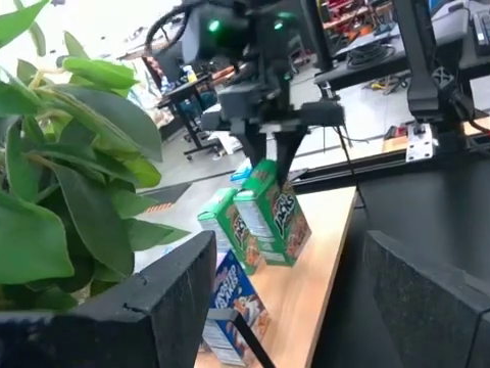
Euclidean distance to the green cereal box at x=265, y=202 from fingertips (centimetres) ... 31.3
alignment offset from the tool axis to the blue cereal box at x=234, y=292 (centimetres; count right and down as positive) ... -4.2, 18.6
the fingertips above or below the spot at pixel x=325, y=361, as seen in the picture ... above
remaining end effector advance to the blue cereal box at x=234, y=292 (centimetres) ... 21.6
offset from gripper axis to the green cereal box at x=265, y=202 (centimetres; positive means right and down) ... -0.5, 10.8
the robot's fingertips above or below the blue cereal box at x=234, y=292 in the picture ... above
